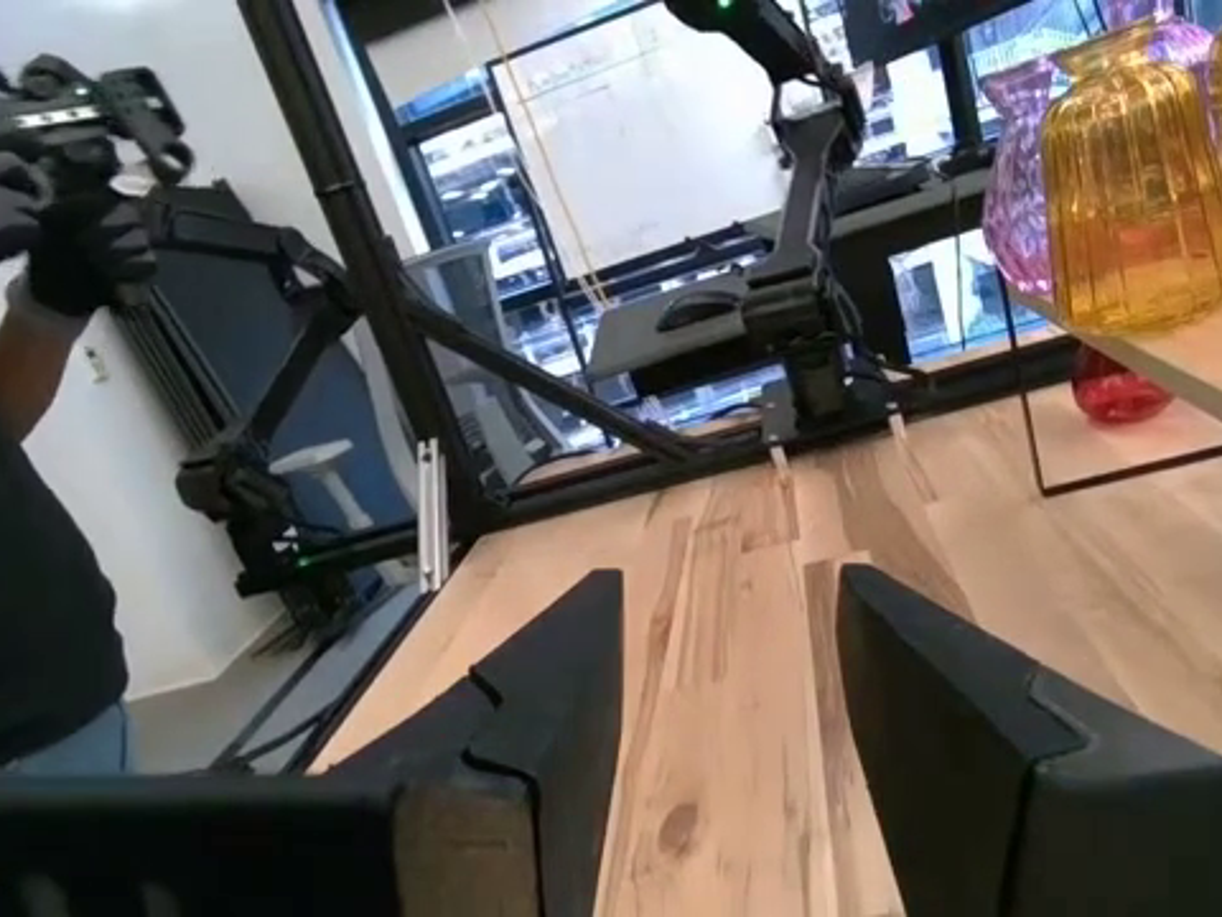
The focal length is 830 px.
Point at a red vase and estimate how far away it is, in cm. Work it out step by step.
Position in the image: (1116, 396)
Endpoints: (1074, 373), (1148, 417)
Apparent span = √((1148 - 1074)² + (417 - 373)²) = 86 px
Real span ≈ 6.0 cm
Depth = focal length × real span / apparent span = 830 × 6.0 / 86 = 57.9 cm
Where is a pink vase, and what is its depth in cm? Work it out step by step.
Position in the image: (1014, 87)
Endpoints: (1017, 64), (1017, 286)
Apparent span = 286 - 64 = 222 px
Real span ≈ 10.5 cm
Depth = focal length × real span / apparent span = 830 × 10.5 / 222 = 39.3 cm
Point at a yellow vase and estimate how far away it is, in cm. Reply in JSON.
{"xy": [1144, 266], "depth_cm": 30.2}
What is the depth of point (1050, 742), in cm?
6.2
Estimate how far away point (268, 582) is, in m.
0.888
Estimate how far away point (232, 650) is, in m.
3.172
